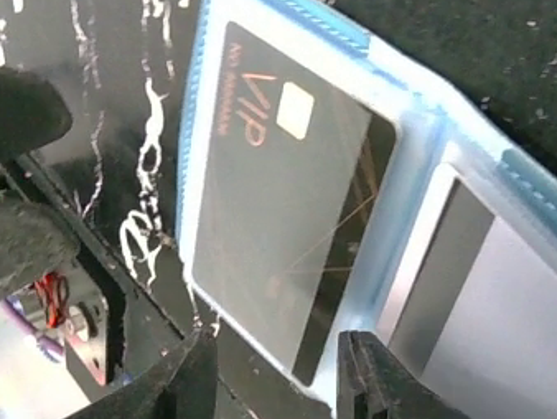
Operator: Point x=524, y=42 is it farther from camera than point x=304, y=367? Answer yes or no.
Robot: no
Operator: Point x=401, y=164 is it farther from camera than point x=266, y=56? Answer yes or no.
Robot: no
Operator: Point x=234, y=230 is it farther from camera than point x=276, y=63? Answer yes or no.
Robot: yes
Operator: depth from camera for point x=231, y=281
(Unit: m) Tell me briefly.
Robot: Seen from the camera, point x=231, y=281 lies at a depth of 0.191 m.
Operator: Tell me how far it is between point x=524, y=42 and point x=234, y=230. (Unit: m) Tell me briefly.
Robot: From point x=524, y=42 to point x=234, y=230 it is 0.094 m.
